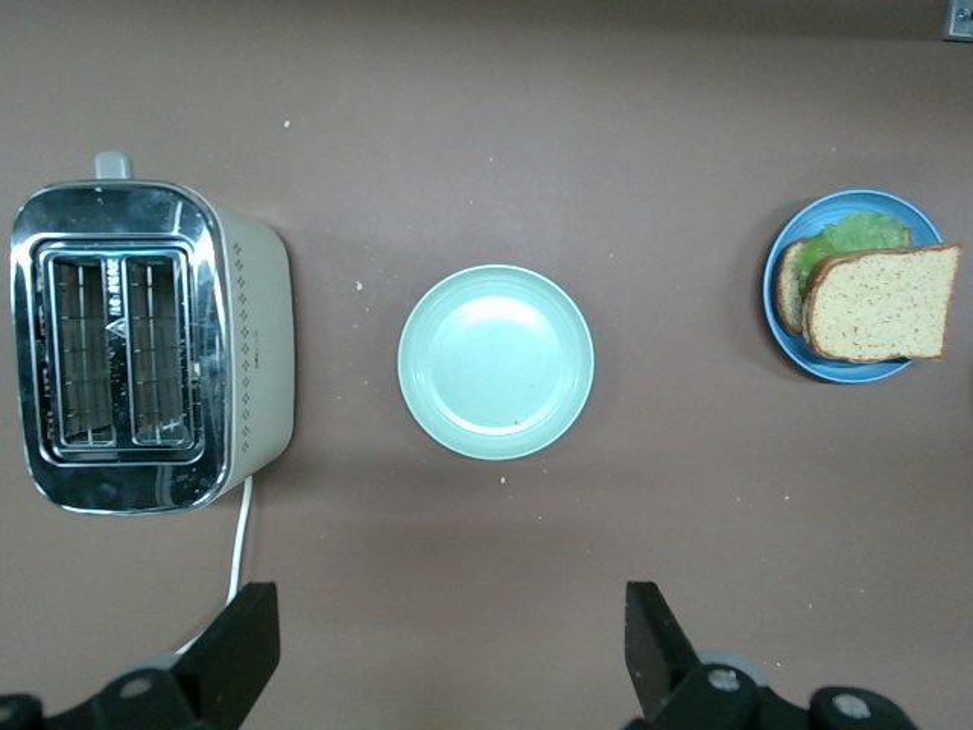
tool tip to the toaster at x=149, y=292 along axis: 289 mm
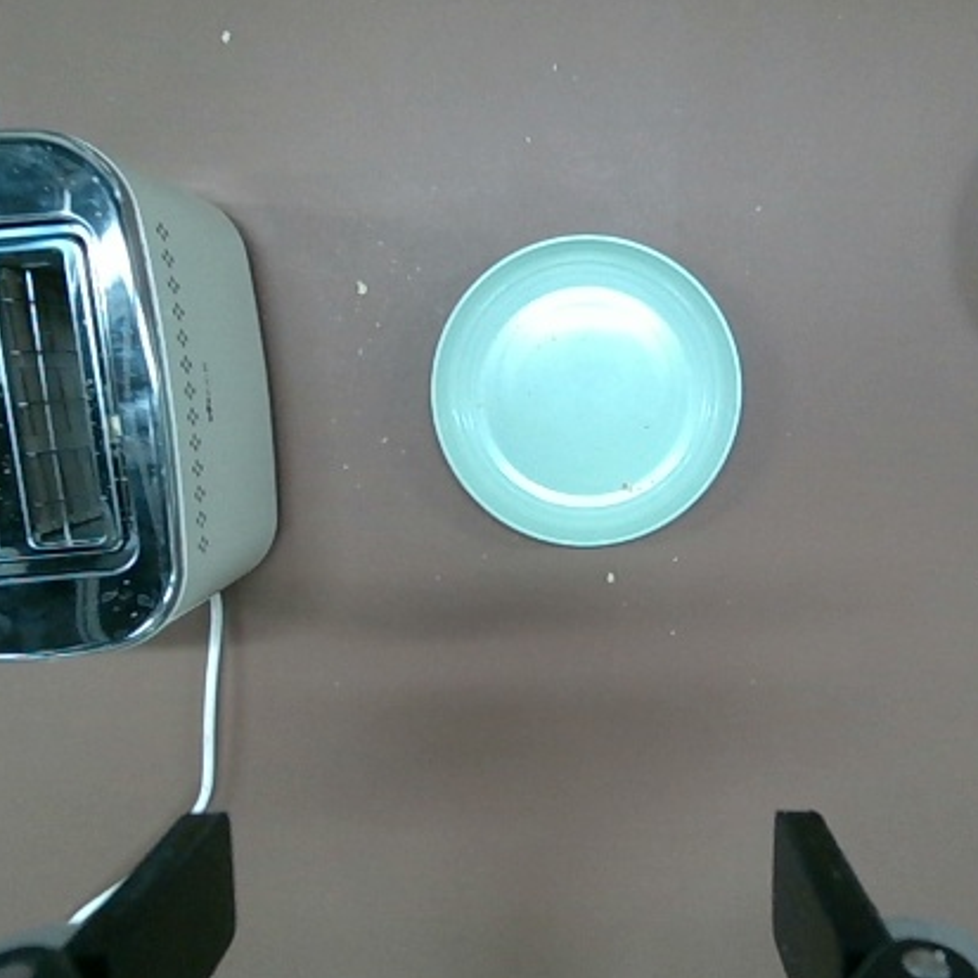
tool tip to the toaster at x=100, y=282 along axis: 267 mm
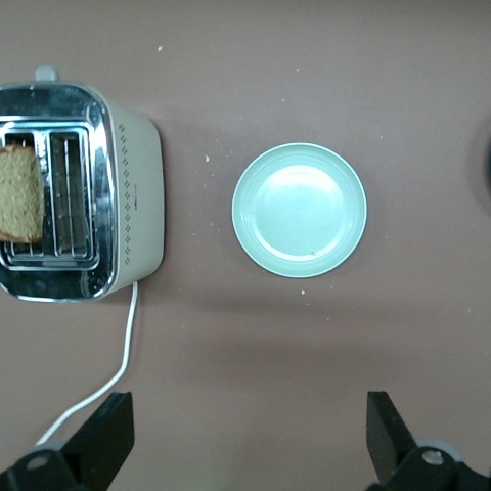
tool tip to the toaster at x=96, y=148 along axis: 283 mm
